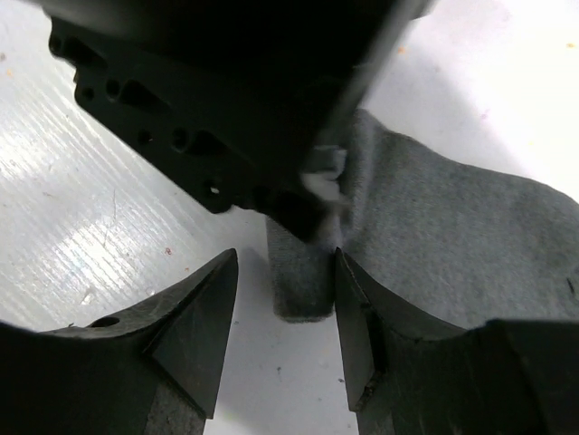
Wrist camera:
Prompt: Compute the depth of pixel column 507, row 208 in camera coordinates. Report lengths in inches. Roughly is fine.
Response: Pixel column 507, row 208 is at a depth of 7 in.

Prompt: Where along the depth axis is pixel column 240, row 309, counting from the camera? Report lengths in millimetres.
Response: In this image, the depth of pixel column 240, row 309 is roughly 164 mm.

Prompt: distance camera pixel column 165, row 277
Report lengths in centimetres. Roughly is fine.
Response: Measured from the camera, pixel column 165, row 277 is 16 cm away.

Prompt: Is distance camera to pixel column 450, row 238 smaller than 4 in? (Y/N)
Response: N

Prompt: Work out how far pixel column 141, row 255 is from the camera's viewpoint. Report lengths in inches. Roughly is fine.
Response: Seen from the camera, pixel column 141, row 255 lies at a depth of 6 in.

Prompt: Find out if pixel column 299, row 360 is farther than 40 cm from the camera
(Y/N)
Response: N

